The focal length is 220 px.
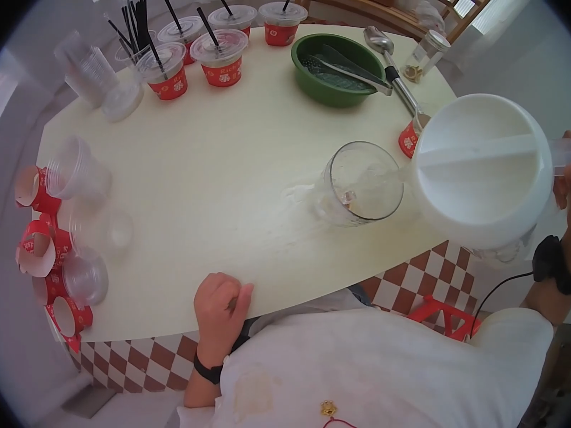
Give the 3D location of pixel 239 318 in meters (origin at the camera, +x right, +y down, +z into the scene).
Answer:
(-0.059, 0.131, 0.250)

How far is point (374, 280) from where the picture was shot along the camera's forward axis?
1067mm

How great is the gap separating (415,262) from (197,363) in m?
1.25

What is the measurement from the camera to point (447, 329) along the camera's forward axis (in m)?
0.91

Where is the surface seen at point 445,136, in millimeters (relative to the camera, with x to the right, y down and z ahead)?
(131, -65, 137)

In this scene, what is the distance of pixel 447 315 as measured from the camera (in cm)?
90.7

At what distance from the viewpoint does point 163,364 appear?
811mm

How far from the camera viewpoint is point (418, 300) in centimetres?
107.7

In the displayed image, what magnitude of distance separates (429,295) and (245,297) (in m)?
1.33

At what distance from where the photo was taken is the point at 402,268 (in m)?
1.10

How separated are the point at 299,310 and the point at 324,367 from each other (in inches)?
6.92

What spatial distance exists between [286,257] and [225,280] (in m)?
0.10

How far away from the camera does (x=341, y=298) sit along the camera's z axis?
1.233ft

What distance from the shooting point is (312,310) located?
352 mm

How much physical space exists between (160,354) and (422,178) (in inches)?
48.91

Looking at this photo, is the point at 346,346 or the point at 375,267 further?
the point at 375,267

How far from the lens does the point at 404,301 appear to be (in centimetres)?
106.6

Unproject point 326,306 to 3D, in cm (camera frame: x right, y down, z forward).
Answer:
(7.1, 15.9, 35.1)

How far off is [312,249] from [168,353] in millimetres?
970
